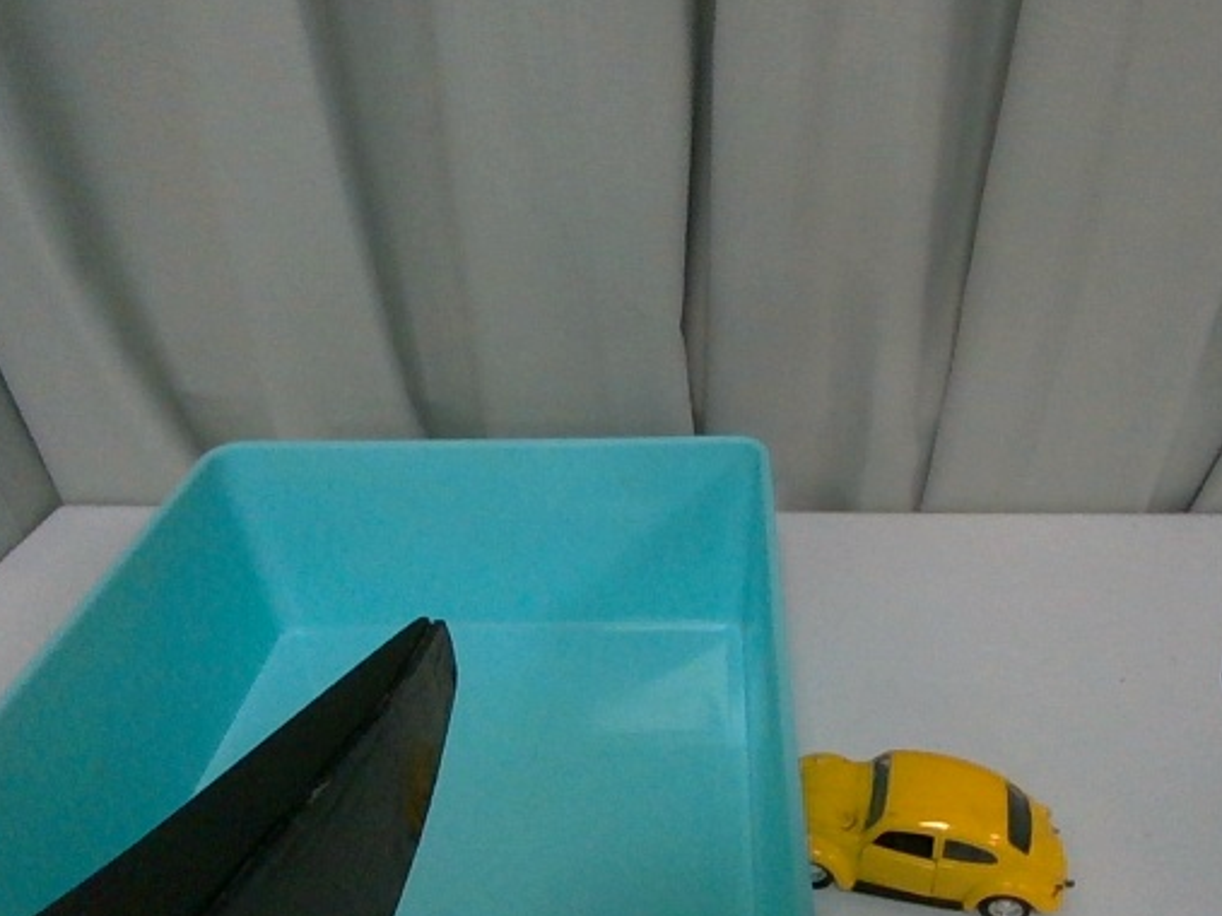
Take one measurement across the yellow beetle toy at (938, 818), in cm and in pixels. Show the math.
True span ≈ 4.9 cm
Edges: (921, 899), (951, 757)
Apparent span = √((951 - 921)² + (899 - 757)²) = 145 px
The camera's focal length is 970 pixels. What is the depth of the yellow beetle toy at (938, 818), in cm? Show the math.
Depth = focal length · true span / apparent span = 970 · 4.9 / 145 = 32.8 cm
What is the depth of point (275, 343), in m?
0.462
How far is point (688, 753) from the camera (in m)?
0.395
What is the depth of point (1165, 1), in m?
0.377
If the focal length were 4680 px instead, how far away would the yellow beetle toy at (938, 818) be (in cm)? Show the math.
Depth = focal length · true span / apparent span = 4680 · 4.9 / 145 = 158.2 cm
